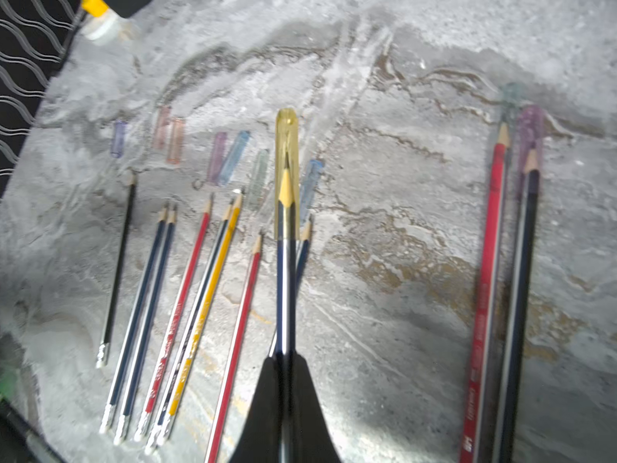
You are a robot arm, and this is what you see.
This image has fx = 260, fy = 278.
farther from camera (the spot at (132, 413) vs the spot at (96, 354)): spot at (96, 354)
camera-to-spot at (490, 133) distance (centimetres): 15.6
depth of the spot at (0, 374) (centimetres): 29.1
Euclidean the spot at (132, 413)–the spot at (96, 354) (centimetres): 7.2
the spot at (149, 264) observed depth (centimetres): 23.1
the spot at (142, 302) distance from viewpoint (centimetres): 22.6
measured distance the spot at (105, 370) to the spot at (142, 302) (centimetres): 6.8
